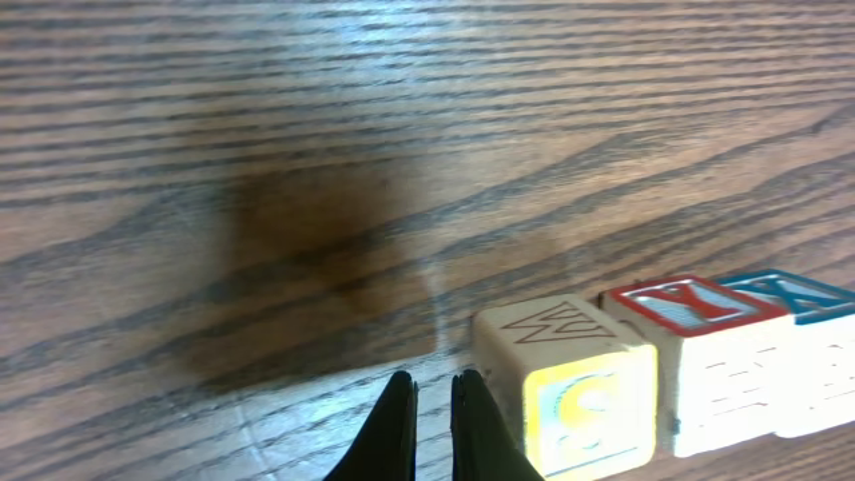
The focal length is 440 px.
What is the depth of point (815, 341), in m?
0.100
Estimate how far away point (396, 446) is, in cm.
6.3
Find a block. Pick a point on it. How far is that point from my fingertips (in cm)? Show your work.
Where the fingertips would meet: at (425, 395), depth ≈ 9.5 cm
Block: at (716, 332), depth ≈ 9.3 cm
Forward = object depth - fingertip depth = 9.3 - 9.5 = -0.2 cm
Right of the fingertips ≈ 6.3 cm
Down from the fingertips ≈ -1.4 cm
Total distance = sqrt(forward^2 + right^2 + down^2) = sqrt((-0.2)^2 + 6.3^2 + (-1.4)^2) = 6.5 cm
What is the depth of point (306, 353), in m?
0.103
